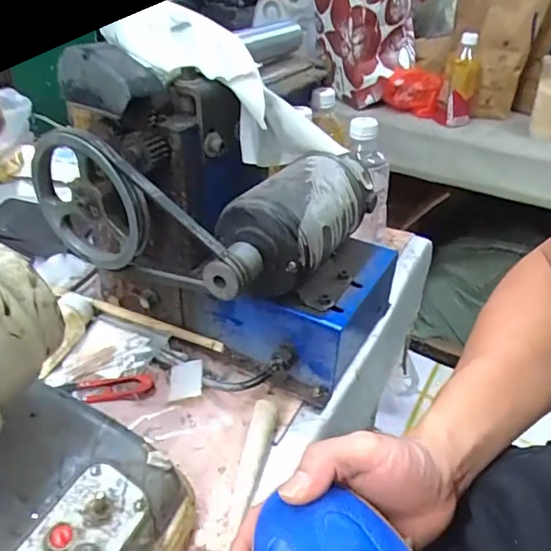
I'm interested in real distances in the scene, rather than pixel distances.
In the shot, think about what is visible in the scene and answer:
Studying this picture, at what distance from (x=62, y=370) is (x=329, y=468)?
29.2 centimetres

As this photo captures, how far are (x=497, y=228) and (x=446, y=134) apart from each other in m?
0.454

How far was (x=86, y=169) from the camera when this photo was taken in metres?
0.398

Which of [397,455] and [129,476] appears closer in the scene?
[397,455]

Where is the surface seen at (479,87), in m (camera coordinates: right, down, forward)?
(0.432, -0.398, 1.059)

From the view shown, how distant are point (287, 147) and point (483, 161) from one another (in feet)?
2.432

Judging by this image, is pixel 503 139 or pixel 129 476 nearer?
pixel 129 476

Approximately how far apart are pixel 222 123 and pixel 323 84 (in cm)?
25.2

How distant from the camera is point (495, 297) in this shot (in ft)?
1.395

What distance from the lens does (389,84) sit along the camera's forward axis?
43.94 inches

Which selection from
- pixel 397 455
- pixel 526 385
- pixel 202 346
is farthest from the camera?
pixel 202 346

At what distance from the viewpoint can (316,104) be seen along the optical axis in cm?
62.4

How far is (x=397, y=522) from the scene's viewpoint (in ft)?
1.037

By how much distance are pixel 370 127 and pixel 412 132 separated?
622mm

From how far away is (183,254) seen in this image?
0.472m

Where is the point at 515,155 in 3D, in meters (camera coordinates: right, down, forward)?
(0.510, -0.255, 1.063)

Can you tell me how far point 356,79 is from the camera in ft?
3.650

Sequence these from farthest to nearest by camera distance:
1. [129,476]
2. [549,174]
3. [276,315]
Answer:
[549,174], [276,315], [129,476]

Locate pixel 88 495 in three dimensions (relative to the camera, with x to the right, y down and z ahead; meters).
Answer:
(-0.115, 0.136, 0.310)

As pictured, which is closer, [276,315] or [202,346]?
[276,315]

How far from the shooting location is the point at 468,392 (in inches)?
14.38

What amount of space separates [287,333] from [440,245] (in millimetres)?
1117

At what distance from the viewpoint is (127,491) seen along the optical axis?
323mm
